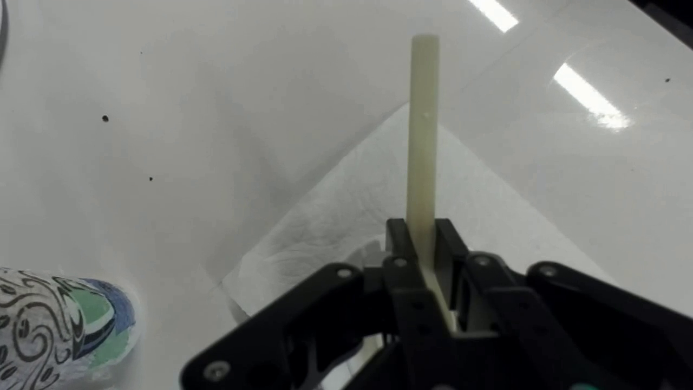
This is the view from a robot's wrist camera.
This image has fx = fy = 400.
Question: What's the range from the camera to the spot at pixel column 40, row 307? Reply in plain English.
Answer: The distance from the camera to the spot at pixel column 40, row 307 is 8.2 inches.

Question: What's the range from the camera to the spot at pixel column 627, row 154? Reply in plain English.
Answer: The distance from the camera to the spot at pixel column 627, row 154 is 9.3 inches.

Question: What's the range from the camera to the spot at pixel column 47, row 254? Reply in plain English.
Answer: The distance from the camera to the spot at pixel column 47, row 254 is 12.4 inches.

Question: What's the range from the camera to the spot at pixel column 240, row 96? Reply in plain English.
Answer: The distance from the camera to the spot at pixel column 240, row 96 is 12.0 inches.

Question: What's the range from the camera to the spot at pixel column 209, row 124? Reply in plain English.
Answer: The distance from the camera to the spot at pixel column 209, row 124 is 12.1 inches.

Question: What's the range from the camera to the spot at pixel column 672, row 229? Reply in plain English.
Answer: The distance from the camera to the spot at pixel column 672, row 229 is 8.8 inches.

